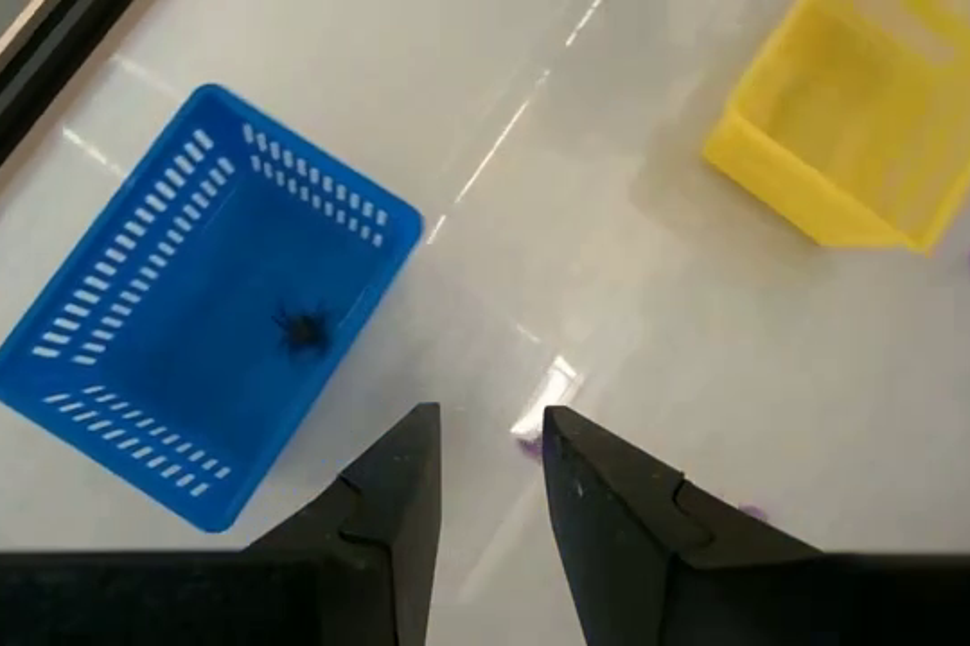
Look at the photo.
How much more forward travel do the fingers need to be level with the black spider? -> approx. 17.4 centimetres
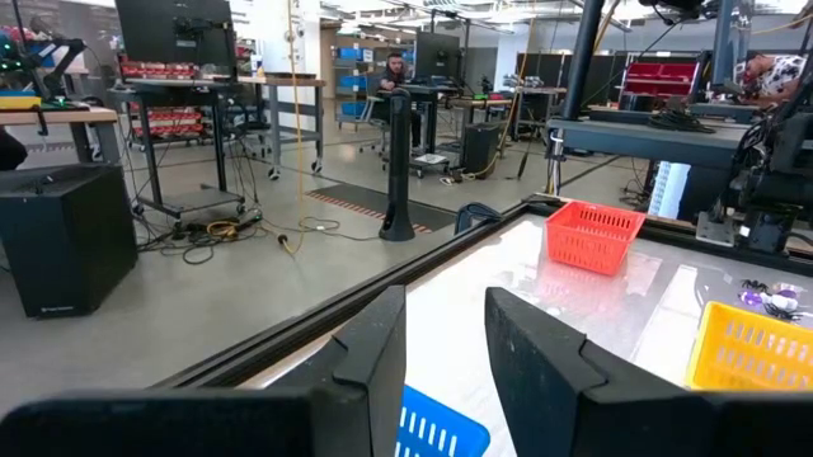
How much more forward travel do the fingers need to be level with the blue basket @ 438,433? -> approx. 8.6 centimetres
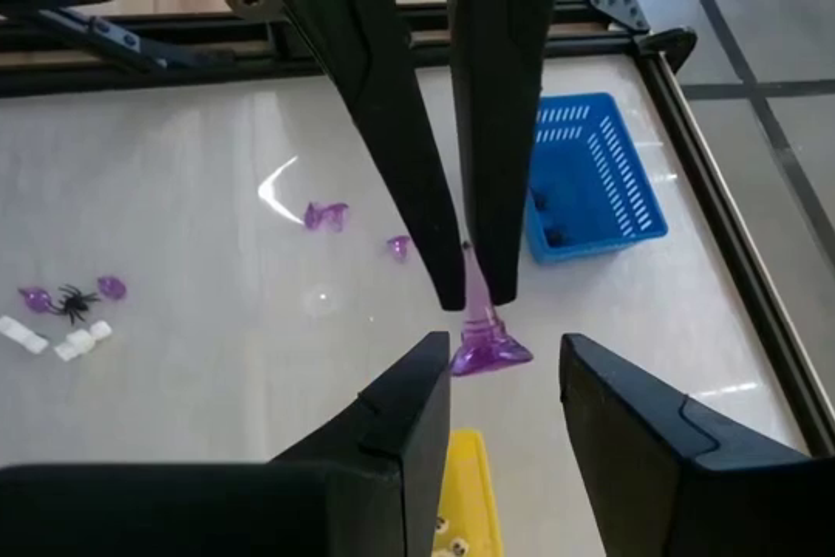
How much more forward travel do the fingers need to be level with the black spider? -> approx. 25.0 centimetres
